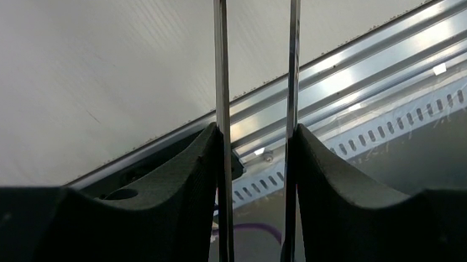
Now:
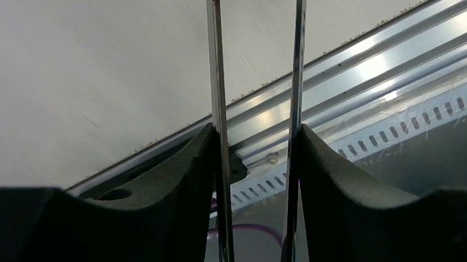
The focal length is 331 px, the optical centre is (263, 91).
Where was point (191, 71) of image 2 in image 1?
[198, 68]
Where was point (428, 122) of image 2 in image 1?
[412, 122]
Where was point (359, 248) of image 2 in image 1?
on the gripper
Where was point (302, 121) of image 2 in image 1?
[298, 120]
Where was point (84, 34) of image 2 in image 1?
[97, 27]
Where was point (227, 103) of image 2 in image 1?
[229, 100]
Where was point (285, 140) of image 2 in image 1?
[281, 139]
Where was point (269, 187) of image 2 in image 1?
[262, 187]
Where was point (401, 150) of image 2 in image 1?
[388, 150]
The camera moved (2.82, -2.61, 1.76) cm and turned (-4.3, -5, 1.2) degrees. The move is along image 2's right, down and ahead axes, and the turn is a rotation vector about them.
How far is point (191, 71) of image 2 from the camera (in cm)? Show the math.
In image 1: (198, 68)
Lens distortion: small
Corrected for the turn = (198, 68) rotated by (4.3, 5, -1.2) degrees = (226, 44)
Disparity in x = 226 - 191 = 35 px
Pixels from centre = 226 - 263 = -37 px
Depth = (focal length * move right - pixels from centre * move ahead) / disparity = (331 * 2.82 - (-37) * 1.76) / 35 = (933.42 - (-65.12)) / 35 = 998.54 / 35 = 28.5 cm
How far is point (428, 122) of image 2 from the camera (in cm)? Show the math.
In image 1: (412, 122)
Lens distortion: small
Corrected for the turn = (412, 122) rotated by (4.3, 5, -1.2) degrees = (448, 94)
Disparity in y = 94 - 122 = -28 px
Pixels from centre = 94 - 91 = 3 px
Depth = (focal length * move down - pixels from centre * move ahead) / disparity = (331 * (-2.61) - 3 * 1.76) / (-28) = (-863.91 - 5.28) / (-28) = -869.19 / (-28) = 31.0 cm
